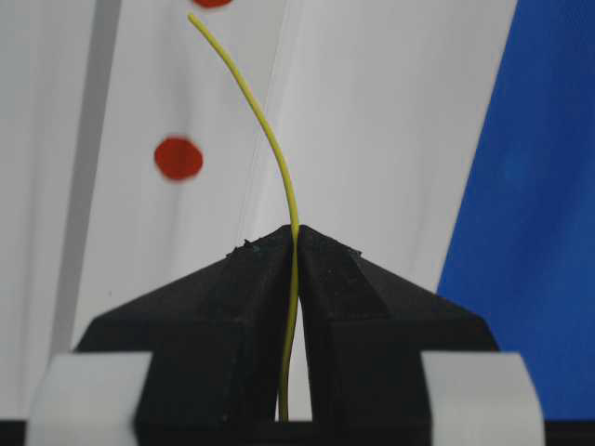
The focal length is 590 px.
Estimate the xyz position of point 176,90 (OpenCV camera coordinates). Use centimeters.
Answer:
(-3.7, -4.3, 19.9)

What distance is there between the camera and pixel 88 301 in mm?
215

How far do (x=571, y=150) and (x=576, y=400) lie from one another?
11.3cm

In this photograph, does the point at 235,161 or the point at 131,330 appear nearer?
the point at 131,330

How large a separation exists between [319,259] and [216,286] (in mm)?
31

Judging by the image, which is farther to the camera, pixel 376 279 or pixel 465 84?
pixel 465 84

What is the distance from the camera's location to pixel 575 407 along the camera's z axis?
265 millimetres

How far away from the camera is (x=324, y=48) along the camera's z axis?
0.225 m

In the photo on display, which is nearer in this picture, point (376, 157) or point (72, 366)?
point (72, 366)

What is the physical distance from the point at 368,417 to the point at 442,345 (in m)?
0.015

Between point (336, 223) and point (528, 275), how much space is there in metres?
0.085

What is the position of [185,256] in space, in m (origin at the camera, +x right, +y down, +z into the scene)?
(-0.036, 0.014, 0.212)

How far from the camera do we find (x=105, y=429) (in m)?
0.060

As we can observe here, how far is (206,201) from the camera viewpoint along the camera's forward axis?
0.208 metres

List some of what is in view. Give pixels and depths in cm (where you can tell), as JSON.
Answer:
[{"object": "white board", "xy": [390, 112], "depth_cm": 23.5}, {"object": "solder", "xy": [271, 139]}]

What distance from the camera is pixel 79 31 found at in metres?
0.212

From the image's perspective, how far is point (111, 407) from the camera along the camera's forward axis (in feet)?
0.203

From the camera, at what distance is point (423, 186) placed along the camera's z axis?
24.5 centimetres
